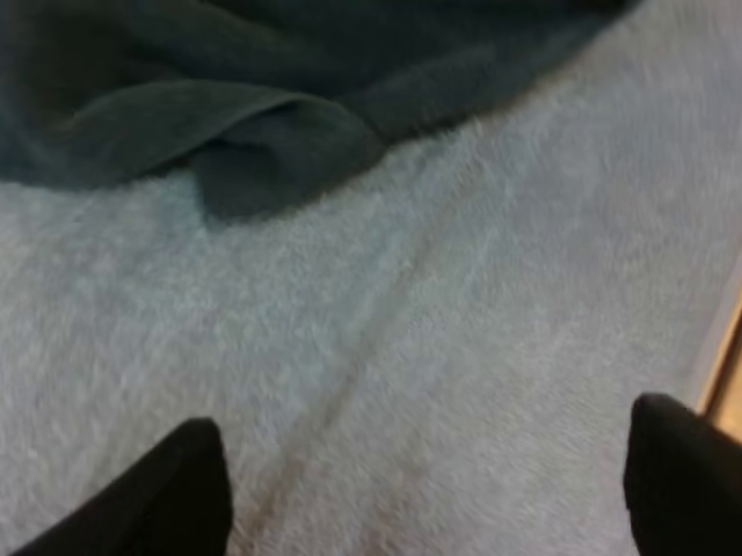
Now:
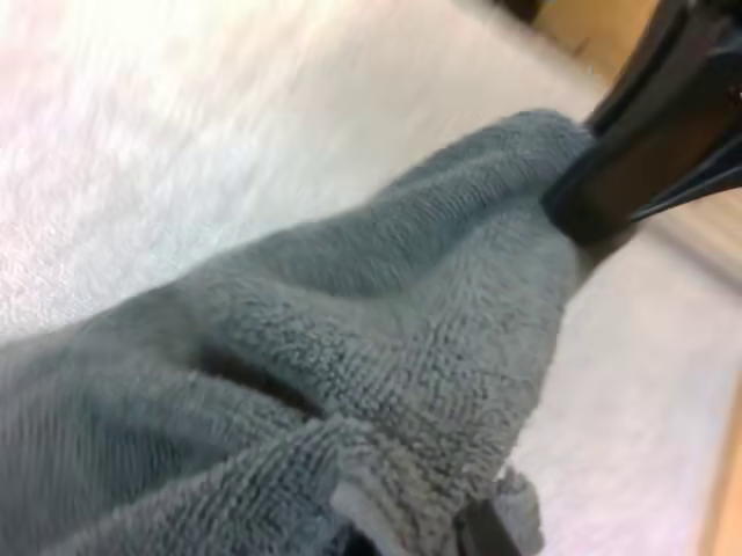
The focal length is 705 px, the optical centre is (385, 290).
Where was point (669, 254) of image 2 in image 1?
out of view
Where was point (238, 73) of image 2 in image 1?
out of view
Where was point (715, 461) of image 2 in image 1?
out of view
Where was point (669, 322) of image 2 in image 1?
out of view
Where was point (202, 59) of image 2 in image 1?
out of view
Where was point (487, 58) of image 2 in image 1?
out of view
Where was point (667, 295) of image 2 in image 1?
out of view
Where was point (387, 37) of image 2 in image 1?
out of view
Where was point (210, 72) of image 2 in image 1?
out of view
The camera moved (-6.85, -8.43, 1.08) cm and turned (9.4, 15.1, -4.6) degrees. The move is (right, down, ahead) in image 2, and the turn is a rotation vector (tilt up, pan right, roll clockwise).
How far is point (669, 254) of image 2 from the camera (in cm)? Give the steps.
Same point in image 1: out of view, so can't triangulate
Depth by eye: about 42.3 cm
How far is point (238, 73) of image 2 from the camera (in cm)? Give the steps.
Same point in image 1: out of view, so can't triangulate
Depth by eye: about 34.9 cm
